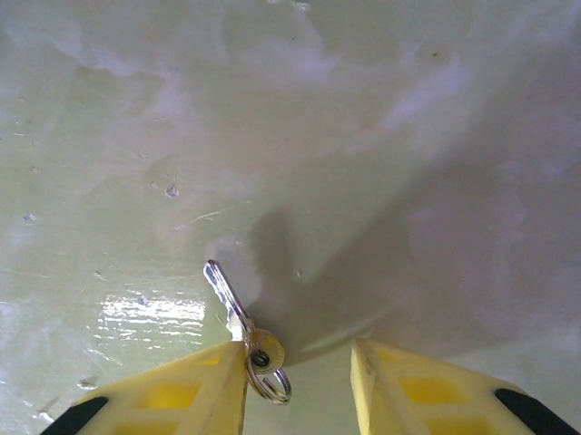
Q: how far away is the surface at (x=521, y=352) from the camera in this shot
A: 8.9 cm
Q: depth of the key seen at (x=227, y=299)
A: 9.5 cm
Q: Camera-to-surface at (x=180, y=321) range?
A: 9.7 cm
Q: Give me the depth of the surface at (x=15, y=273).
A: 10.0 cm
Q: From where this photo was taken, how far away is the surface at (x=34, y=174)?
A: 9.6 cm
Q: For this image, determine the depth of the surface at (x=352, y=305).
A: 9.2 cm
Q: I want to know how far the surface at (x=101, y=137) is from the camera.
A: 9.3 cm
